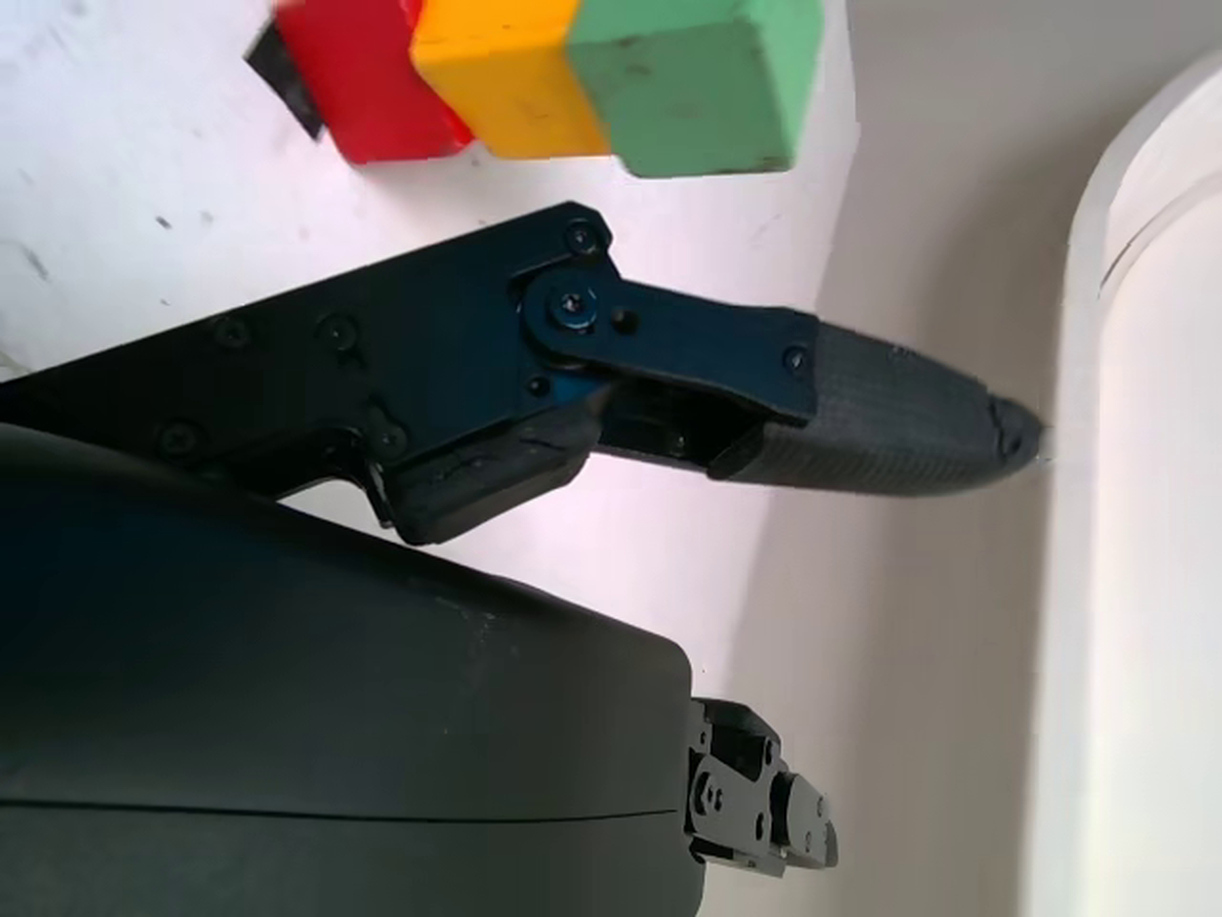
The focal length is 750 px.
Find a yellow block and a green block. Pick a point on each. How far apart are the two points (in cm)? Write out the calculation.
Yellow block: pixel (489, 56), depth ≈ 19.1 cm
Green block: pixel (697, 85), depth ≈ 17.8 cm
Difference in the image plane ≈ 5.4 cm
Depth difference = 19.1 - 17.8 = 1.3 cm
Straight-line distance = √(difference in the image plane² + depth difference²) = √(5.4² + 1.3²) = 5.6 cm
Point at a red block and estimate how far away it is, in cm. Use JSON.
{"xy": [350, 46], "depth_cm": 21.0}
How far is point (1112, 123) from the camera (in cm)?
113.9
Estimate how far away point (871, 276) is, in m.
1.125
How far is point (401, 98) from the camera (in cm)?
21.6
